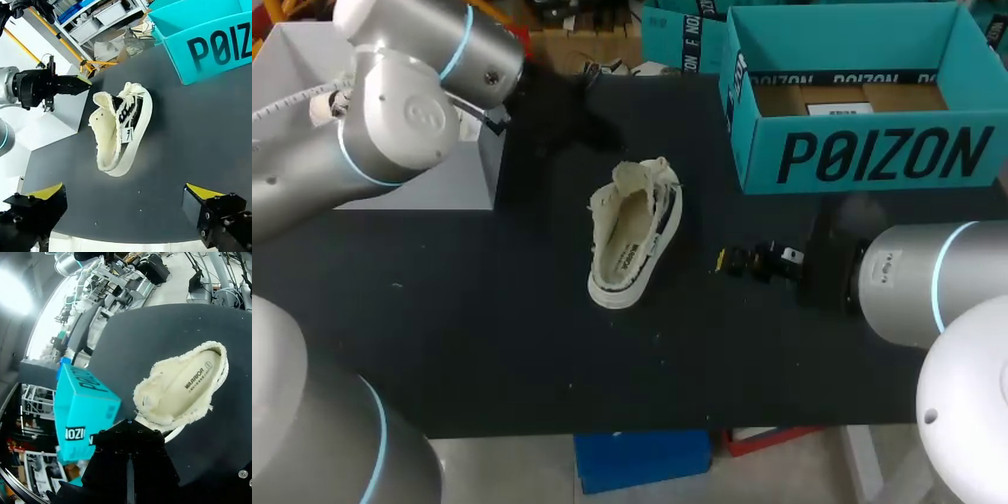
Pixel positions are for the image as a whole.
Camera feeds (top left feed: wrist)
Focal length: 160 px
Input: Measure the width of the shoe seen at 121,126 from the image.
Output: Approx. 13.9 centimeters
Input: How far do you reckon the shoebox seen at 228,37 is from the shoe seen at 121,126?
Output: Approx. 33.7 centimeters
